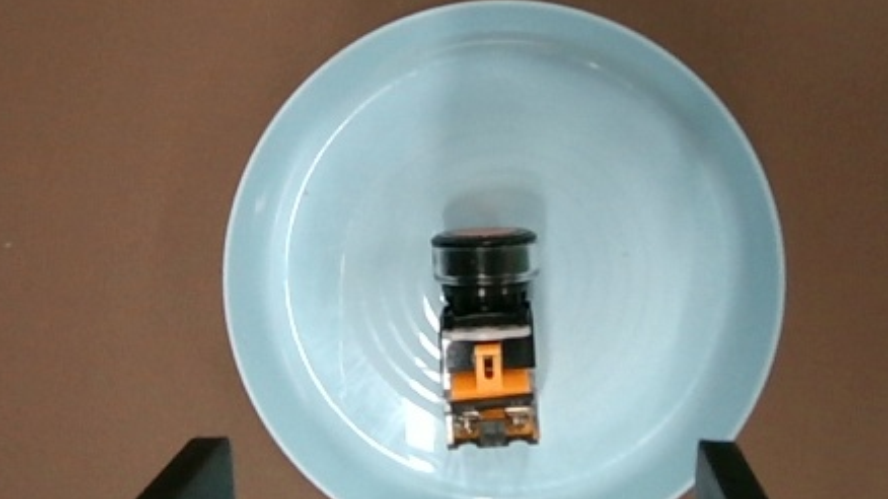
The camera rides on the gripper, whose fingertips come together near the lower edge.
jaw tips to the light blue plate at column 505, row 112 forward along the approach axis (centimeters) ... 11.4
